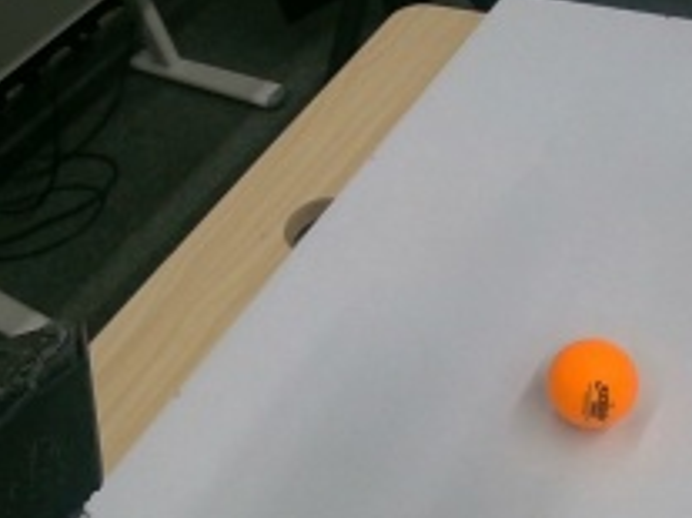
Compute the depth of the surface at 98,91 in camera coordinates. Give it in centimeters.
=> 195.5
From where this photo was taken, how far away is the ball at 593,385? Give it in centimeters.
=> 30.7
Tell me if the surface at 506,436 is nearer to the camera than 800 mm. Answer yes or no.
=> Yes.
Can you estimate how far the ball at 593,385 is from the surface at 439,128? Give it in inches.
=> 9.4
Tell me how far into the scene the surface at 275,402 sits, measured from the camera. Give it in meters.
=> 0.387
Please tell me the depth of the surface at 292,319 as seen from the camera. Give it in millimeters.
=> 420
